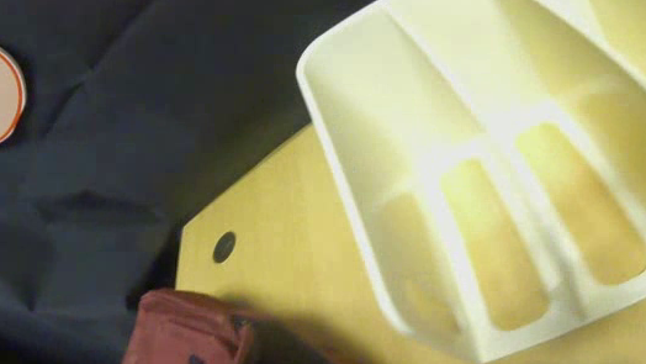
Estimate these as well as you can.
[request] How far from the camera would you say the point at <635, 172> is? Round it. Don't use digits.
[reply] twenty-three centimetres
[request] Report the depth value at the point at <580, 336>. Round it. Don't use digits.
[reply] nineteen centimetres
[request] Tell me the distance from the viewpoint to the point at <295, 312>. Round it. Don't use digits.
[reply] thirty-nine centimetres
[request] Which is closer: the bookshelf at <567, 138>, the point at <287, 297>?
[reply] the bookshelf at <567, 138>
